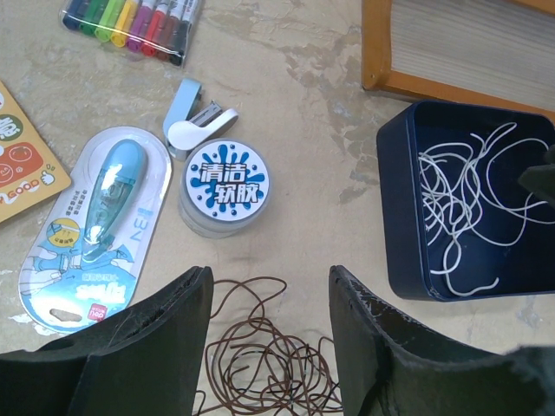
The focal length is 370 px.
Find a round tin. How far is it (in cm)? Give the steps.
Pixel: (225, 179)
Edge pixels: (181, 188), (269, 188)
Span in pixels = 269 - 181 = 88 px
Physical span ≈ 6.1 cm
Distance from the camera = focal length · physical span / span in pixels = 370 · 6.1 / 88 = 25.6 cm
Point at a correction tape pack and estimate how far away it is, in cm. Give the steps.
Pixel: (80, 270)
Edge pixels: (53, 329), (151, 133)
Span in pixels = √((151 - 53)² + (329 - 133)²) = 219 px
Physical span ≈ 16.9 cm
Distance from the camera = focal length · physical span / span in pixels = 370 · 16.9 / 219 = 28.6 cm
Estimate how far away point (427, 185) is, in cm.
38.5
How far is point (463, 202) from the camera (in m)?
0.39
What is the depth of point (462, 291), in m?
0.38
